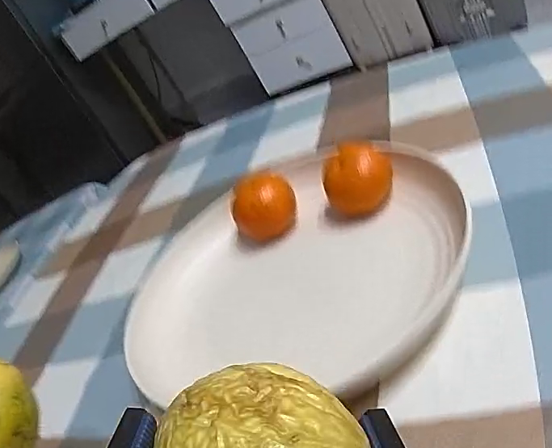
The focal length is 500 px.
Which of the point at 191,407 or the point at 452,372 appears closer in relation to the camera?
the point at 191,407

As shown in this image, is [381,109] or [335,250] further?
[381,109]

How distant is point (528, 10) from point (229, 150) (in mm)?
1854

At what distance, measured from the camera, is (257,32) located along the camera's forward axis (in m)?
1.69

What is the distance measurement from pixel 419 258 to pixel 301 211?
0.10 meters

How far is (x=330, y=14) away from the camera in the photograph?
160.3 cm

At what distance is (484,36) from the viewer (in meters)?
1.49

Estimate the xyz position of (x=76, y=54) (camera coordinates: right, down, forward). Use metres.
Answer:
(-0.782, -0.707, 1.802)

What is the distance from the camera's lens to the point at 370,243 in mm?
269

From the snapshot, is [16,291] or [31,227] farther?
[31,227]

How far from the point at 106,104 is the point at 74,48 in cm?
32.8

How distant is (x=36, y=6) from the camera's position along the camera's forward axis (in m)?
1.80

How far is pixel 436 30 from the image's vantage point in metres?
1.54

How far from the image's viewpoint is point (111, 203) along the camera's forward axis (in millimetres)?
561

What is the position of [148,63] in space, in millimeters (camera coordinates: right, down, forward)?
(-578, -762, 2173)

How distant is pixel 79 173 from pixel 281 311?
217.9 cm

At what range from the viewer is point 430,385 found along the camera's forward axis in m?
0.18
